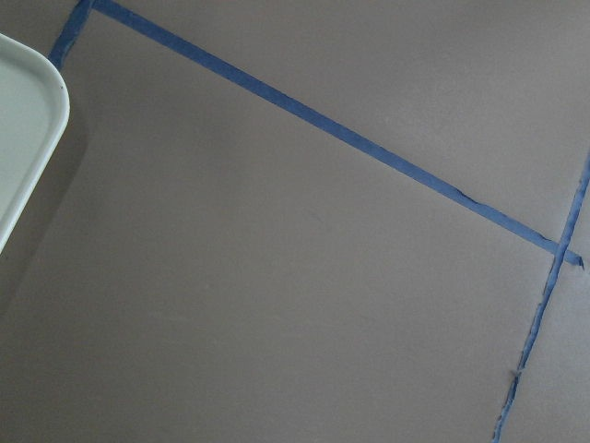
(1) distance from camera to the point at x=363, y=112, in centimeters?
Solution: 31.4 centimeters
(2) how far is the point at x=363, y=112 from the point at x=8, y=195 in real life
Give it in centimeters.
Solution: 23.5 centimeters
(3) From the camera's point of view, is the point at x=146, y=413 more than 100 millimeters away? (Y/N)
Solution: Y
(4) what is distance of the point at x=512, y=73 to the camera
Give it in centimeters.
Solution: 35.0 centimeters
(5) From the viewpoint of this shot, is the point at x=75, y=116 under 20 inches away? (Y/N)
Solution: Y
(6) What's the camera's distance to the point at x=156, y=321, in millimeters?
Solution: 273 millimeters
